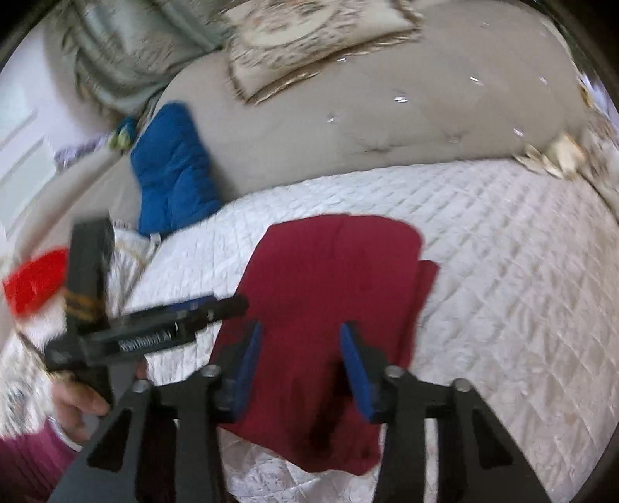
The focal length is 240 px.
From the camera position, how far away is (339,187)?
0.46 metres

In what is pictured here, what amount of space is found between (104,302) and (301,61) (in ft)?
1.74

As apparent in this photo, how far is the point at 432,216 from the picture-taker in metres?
0.29

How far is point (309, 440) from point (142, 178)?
104.7cm

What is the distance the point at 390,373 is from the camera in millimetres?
72

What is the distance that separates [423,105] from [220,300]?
454 millimetres

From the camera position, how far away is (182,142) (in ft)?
2.00

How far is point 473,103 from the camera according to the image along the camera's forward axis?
0.865 feet

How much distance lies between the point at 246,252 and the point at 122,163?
0.89 meters

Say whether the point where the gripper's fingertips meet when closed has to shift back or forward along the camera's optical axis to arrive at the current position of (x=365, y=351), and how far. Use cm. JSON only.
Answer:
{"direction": "back", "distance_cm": 4.0}

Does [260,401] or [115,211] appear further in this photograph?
[115,211]

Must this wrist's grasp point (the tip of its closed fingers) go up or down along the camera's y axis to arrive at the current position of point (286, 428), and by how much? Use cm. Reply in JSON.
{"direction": "down", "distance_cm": 8.4}

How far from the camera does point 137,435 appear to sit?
4.3 cm

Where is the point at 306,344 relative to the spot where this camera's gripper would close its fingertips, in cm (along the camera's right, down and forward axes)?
(0.4, 2.6, 4.9)

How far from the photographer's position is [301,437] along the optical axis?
0.449ft

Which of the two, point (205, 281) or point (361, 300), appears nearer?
point (361, 300)

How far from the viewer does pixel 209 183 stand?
68.6 centimetres

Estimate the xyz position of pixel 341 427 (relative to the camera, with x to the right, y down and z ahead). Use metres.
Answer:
(0.029, 0.114, 0.136)

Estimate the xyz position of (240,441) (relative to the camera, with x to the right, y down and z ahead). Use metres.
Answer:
(-0.062, 0.183, 0.190)

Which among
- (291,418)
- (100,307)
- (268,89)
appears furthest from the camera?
(268,89)

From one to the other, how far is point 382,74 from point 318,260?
387 mm

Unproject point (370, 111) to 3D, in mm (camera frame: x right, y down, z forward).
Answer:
(139, -299, 382)

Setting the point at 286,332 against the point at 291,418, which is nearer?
the point at 291,418

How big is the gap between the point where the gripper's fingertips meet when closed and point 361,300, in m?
0.07

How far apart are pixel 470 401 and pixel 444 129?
464mm

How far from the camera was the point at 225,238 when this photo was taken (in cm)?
53.8

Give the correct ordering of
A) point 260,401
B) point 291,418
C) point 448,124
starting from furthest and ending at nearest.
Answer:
point 448,124, point 260,401, point 291,418
